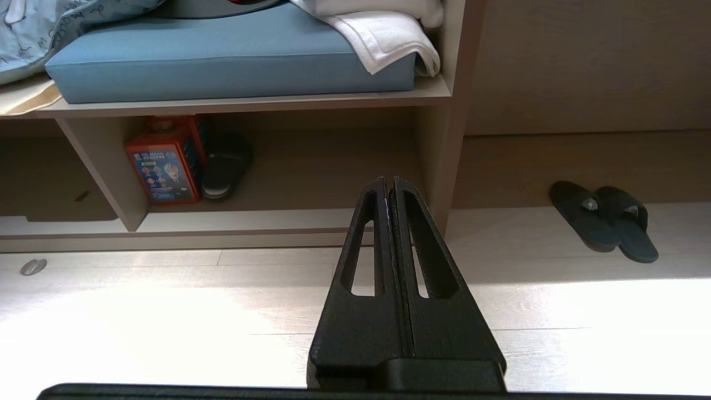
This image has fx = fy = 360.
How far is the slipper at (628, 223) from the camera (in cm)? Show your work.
Real size ≈ 10.2 cm
Endpoints: (614, 231), (647, 214)
Size in pixels = √((647 - 614)² + (231 - 214)²) = 37 px
Depth = focal length × real size / size in pixels = 360 × 10.2 / 37 = 99.2 cm
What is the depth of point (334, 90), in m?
0.714
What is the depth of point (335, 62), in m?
0.684
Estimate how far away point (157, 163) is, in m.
0.932
